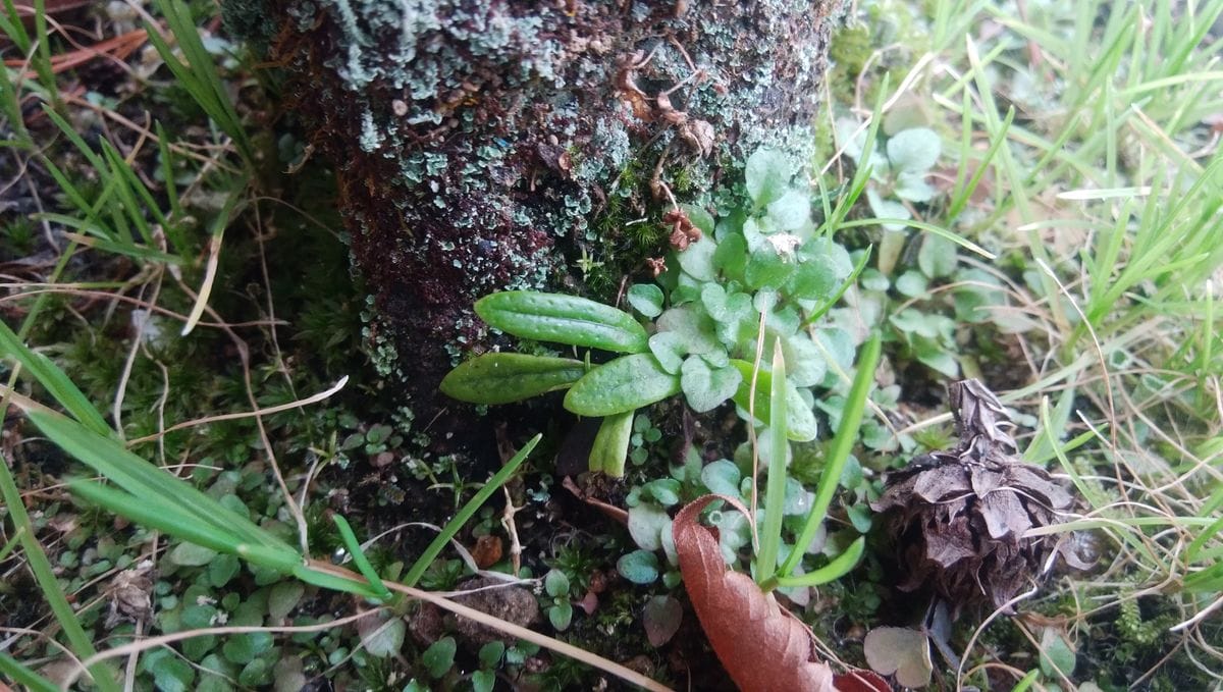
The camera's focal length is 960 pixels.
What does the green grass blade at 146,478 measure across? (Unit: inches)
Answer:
Roughly 0.2 in.
